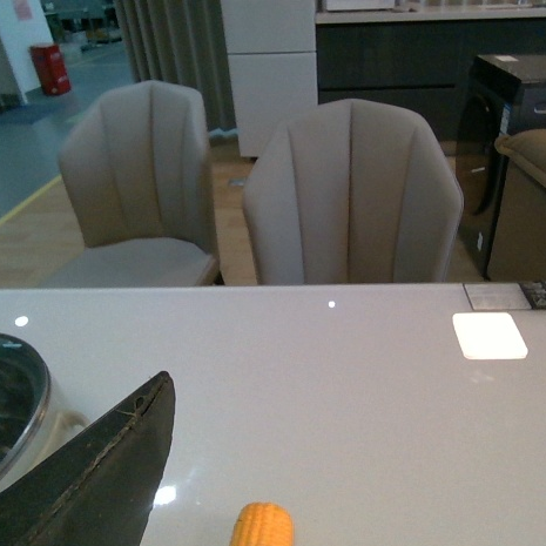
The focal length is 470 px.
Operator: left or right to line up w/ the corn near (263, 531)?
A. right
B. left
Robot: B
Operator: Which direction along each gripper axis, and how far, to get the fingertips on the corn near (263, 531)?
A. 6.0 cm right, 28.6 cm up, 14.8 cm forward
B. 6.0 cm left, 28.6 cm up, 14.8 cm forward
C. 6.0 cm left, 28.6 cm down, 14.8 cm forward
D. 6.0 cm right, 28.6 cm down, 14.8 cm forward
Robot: C
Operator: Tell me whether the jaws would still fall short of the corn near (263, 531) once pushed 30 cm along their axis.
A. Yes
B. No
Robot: B
